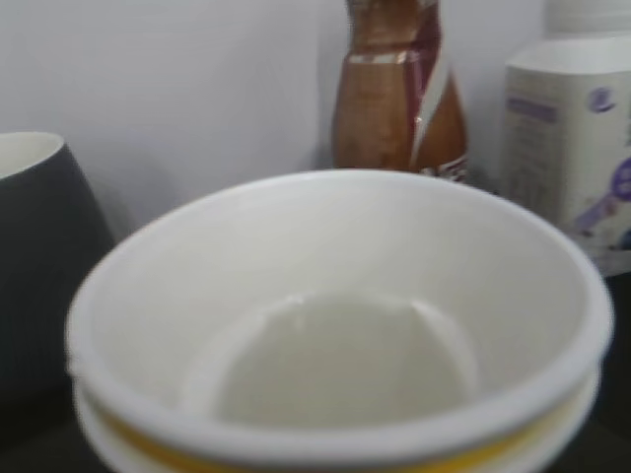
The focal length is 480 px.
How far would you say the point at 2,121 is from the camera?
0.28m

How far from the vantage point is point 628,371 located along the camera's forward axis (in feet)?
0.54

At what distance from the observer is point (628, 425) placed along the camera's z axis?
14.4 centimetres

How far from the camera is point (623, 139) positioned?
205 millimetres

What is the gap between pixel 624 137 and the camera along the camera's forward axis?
20.4 cm
